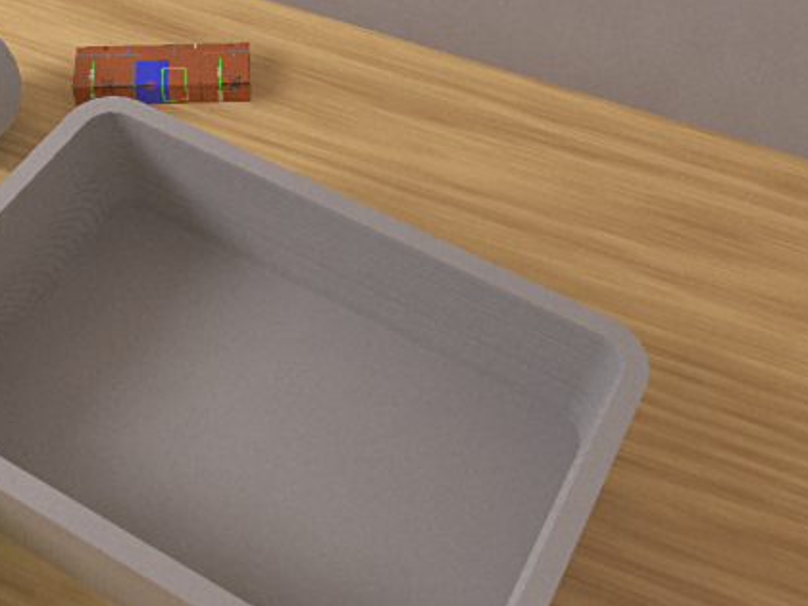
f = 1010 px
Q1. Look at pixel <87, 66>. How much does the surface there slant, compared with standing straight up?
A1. 90°

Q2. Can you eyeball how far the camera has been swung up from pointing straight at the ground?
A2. 33°

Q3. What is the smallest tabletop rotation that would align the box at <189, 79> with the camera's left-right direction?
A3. 6°

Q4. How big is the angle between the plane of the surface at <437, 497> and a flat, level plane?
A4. 0°

